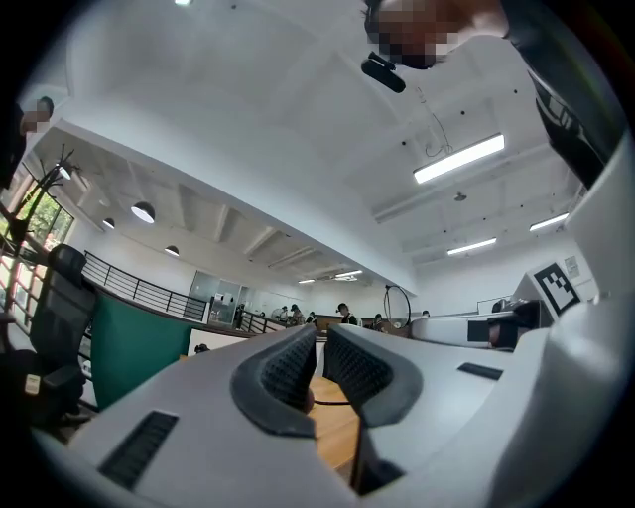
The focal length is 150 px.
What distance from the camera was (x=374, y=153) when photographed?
2.07m

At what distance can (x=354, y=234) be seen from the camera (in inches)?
95.83

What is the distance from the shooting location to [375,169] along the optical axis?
2321 mm

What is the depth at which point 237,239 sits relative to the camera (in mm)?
5223

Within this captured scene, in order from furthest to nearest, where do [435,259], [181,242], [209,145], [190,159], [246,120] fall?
1. [181,242]
2. [435,259]
3. [246,120]
4. [209,145]
5. [190,159]

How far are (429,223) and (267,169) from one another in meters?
3.59

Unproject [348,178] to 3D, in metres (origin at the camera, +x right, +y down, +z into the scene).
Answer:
(0.571, -1.396, 2.582)

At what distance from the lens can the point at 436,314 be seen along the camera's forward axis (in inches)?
139.65

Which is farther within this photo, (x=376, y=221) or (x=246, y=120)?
(x=376, y=221)

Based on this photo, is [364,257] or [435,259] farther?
[435,259]

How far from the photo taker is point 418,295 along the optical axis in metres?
4.09

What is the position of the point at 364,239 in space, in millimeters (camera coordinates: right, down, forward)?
(839, -241, 2617)

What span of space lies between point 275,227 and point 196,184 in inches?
36.51

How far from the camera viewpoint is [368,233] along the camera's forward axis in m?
2.77

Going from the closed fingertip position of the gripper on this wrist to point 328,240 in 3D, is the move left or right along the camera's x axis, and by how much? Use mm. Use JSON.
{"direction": "right", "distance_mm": 137}

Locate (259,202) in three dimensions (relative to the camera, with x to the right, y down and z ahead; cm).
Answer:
(-59.7, -51.2, 142.6)

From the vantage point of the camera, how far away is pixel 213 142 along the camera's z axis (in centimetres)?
119.7

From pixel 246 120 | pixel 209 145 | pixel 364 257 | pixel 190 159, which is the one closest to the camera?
pixel 190 159

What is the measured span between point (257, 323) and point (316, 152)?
4618 millimetres

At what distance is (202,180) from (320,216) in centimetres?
142.7

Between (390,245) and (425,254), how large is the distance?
180.2cm

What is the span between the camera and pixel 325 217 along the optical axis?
2060 millimetres

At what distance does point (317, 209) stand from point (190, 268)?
567.0 cm

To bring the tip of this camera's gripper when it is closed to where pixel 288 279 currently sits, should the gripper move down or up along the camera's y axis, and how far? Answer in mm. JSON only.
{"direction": "down", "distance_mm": 1004}

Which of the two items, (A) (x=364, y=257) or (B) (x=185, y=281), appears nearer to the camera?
(A) (x=364, y=257)

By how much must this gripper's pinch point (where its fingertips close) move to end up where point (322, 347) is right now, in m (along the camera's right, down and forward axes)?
(0.042, 0.914, 1.263)

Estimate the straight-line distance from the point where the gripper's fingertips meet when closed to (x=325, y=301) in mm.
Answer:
6236
